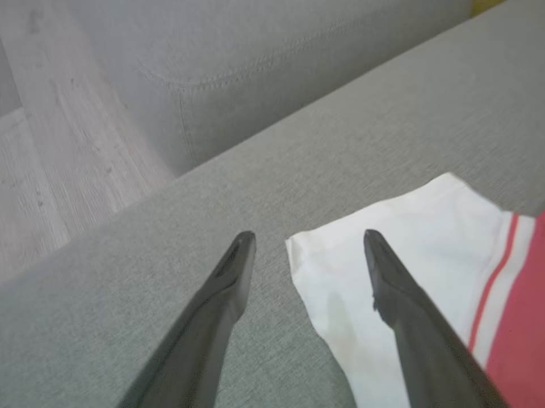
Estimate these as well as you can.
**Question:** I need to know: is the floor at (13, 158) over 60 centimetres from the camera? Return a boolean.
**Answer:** true

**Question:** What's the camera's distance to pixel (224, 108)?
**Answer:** 13.3 inches

